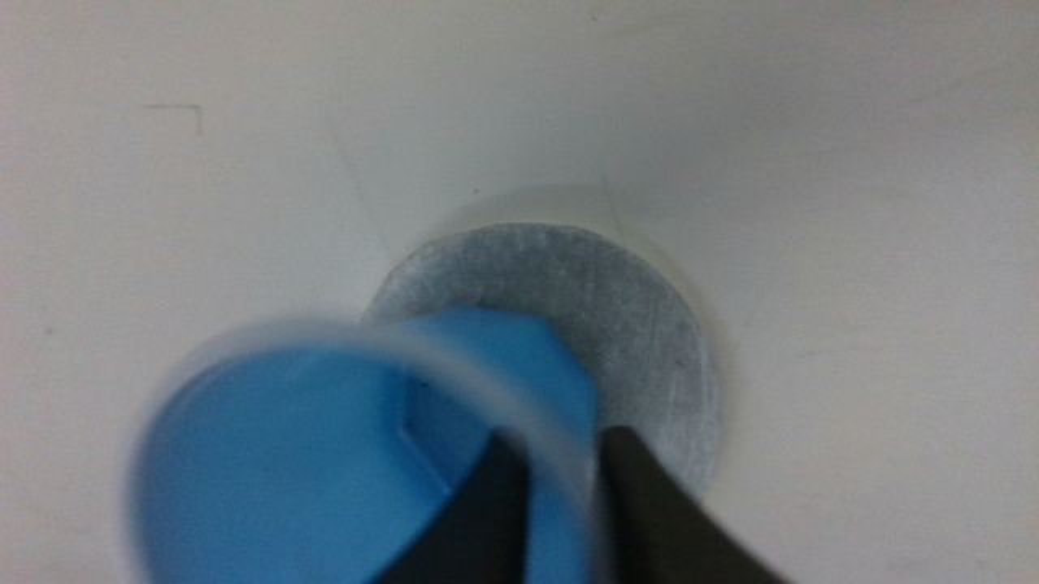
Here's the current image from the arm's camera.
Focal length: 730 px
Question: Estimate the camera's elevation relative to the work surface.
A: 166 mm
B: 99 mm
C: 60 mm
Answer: A

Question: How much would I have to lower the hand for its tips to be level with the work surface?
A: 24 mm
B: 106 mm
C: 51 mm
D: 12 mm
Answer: C

